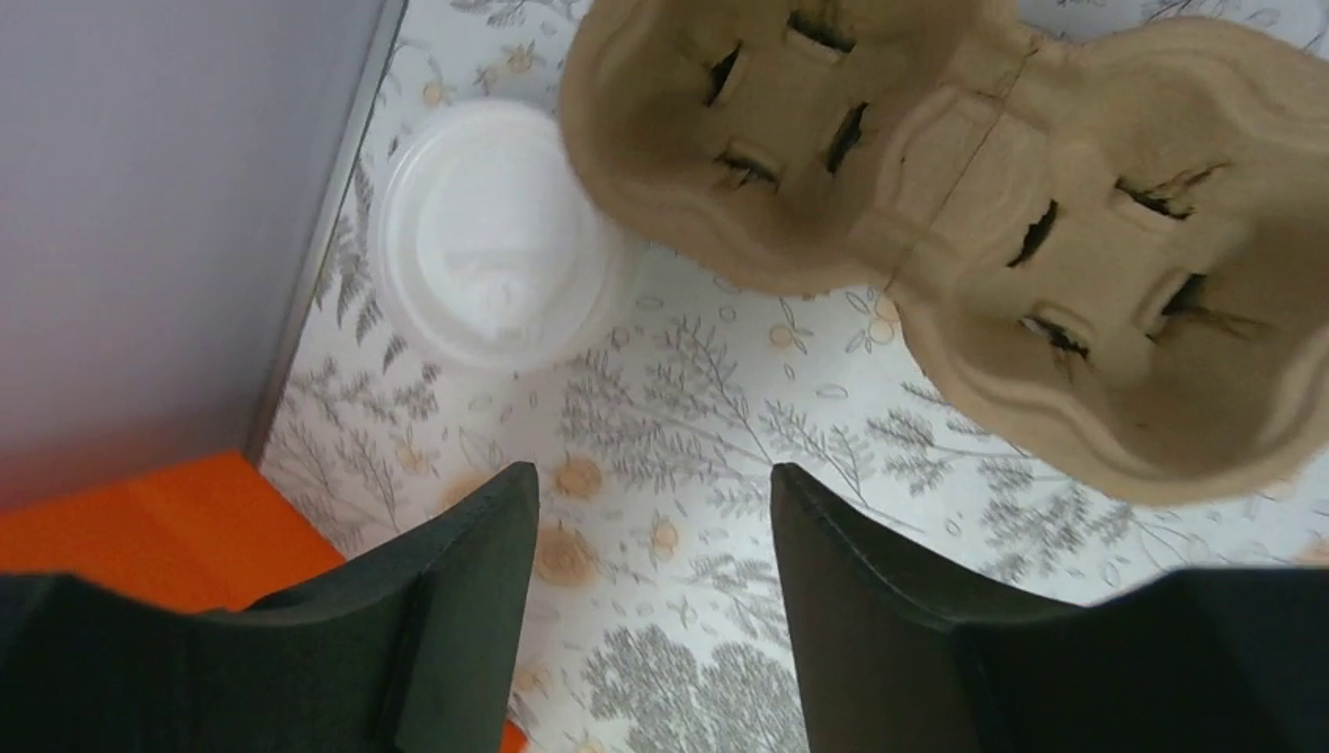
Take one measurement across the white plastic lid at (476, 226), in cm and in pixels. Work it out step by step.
Physical size ≈ 9.2 cm
Endpoints: (416, 137), (563, 357)
Apparent size = √((563 - 416)² + (357 - 137)²) = 265 px
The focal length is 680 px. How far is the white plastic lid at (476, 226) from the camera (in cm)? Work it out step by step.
Distance from the camera = focal length × physical size / apparent size = 680 × 9.2 / 265 = 23.6 cm
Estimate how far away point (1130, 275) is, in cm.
19.6
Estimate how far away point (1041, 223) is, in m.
0.200
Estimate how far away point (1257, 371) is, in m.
0.168
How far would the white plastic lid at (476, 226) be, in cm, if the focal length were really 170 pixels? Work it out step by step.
Distance from the camera = focal length × physical size / apparent size = 170 × 9.2 / 265 = 5.9 cm
